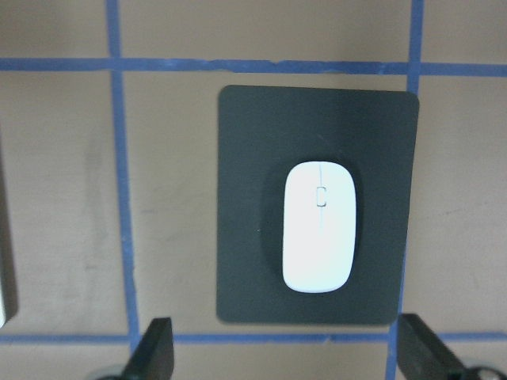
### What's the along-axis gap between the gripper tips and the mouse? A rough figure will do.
About 5 inches along the axis.

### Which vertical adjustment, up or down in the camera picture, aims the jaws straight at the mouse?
Up, in the camera frame.

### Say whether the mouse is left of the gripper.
no

